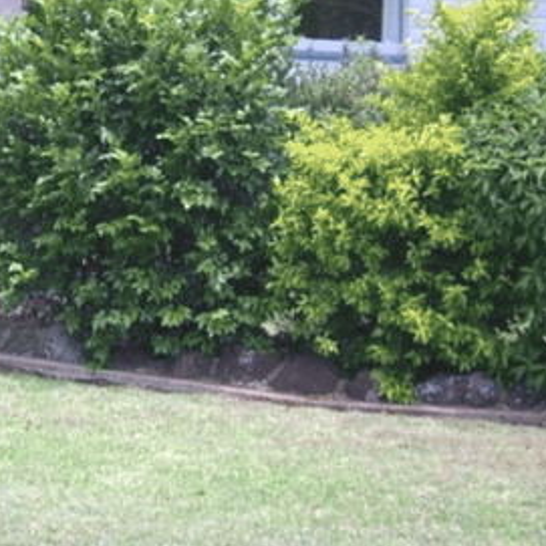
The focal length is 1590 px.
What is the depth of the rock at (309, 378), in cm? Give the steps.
Opposite edges: (267, 377), (342, 387)
True span ≈ 37.8 cm
Span in pixels = √((342 - 267)² + (387 - 377)²) = 76 px
Distance = focal length × true span / span in pixels = 1590 × 37.8 / 76 = 790.8 cm
